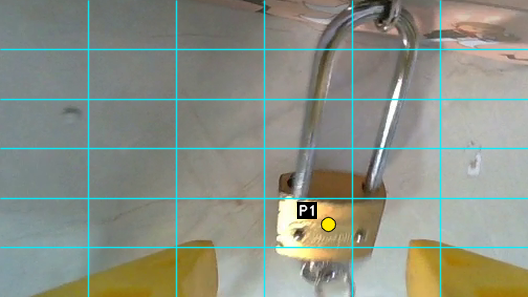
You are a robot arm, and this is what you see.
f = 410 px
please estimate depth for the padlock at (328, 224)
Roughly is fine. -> 12 centimetres
